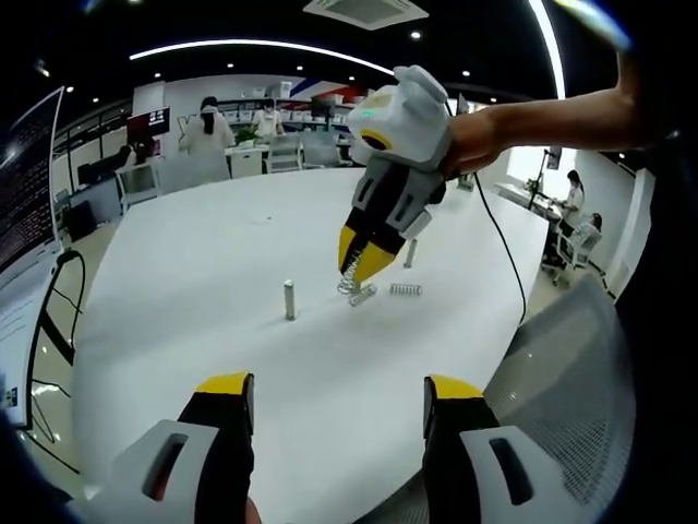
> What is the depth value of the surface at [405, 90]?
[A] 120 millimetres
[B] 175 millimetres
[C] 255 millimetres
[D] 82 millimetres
[A] 120 millimetres
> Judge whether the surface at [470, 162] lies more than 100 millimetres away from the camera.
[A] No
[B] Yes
[B] Yes
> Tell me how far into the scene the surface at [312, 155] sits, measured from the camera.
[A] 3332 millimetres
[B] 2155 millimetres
[B] 2155 millimetres
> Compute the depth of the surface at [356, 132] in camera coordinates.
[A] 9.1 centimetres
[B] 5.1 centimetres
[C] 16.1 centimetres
[C] 16.1 centimetres
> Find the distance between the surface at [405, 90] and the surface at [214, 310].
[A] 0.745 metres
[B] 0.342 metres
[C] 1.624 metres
[B] 0.342 metres
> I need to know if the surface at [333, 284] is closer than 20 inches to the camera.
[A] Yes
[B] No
[A] Yes
